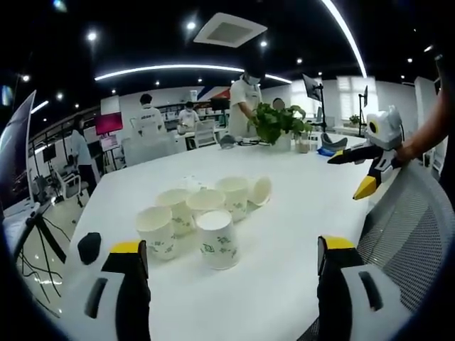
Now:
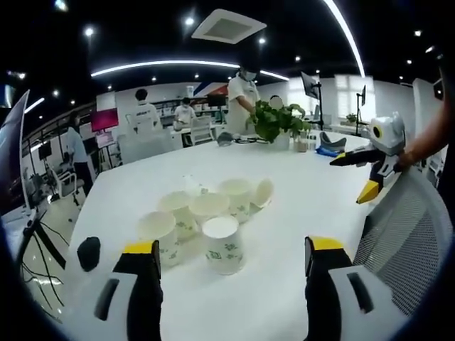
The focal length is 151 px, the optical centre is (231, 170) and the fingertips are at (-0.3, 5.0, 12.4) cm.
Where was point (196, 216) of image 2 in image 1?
[192, 210]
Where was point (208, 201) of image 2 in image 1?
[205, 196]
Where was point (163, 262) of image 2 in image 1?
[158, 257]
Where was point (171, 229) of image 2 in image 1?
[167, 222]
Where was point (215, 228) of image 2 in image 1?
[208, 221]
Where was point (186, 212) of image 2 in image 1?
[184, 208]
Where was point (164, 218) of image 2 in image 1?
[161, 212]
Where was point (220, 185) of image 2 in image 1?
[218, 182]
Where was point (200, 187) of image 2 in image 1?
[199, 185]
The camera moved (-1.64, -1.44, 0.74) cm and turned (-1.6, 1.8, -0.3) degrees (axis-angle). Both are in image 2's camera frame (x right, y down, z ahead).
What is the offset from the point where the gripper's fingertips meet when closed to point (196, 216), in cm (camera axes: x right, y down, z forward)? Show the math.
In image 1: (192, 210)
Lens distortion: small
Without the rotation = (192, 210) rotated by (1.6, -1.8, 0.3) degrees = (187, 206)
Disparity in y = 206 - 216 = -10 px
Pixels from centre = 206 - 170 = 36 px
Depth = (focal length * move down - pixels from centre * move ahead) / disparity = (151 * (-1.44) - 36 * 0.74) / (-10) = (-217.44 - 26.64) / (-10) = -244.08 / (-10) = 24.4 cm
Right of the camera ~ -5.9 cm
Down from the camera ~ 7.8 cm
From the fingertips = (right, down, depth) - fingertips = (-5.9, 7.8, 24.4) - (-0.3, 5.0, 12.4) = (-5.6, 2.8, 12.0) cm
Is that point where the fingertips would close? no
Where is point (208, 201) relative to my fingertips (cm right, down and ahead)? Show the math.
In image 1: (205, 196)
Lens distortion: small
Without the rotation = (205, 196) rotated by (1.6, -1.8, 0.3) degrees = (200, 192)
Disparity in y = 192 - 201 = -9 px, too small to triangulate
Estimated depth ~ 27.5 cm
Right of the camera ~ -4.2 cm
Down from the camera ~ 5.8 cm
From the fingertips = (right, down, depth) - fingertips = (-4.2, 5.8, 27.5) - (-0.3, 5.0, 12.4) = (-3.9, 0.8, 15.1) cm
Is that point where the fingertips would close? no
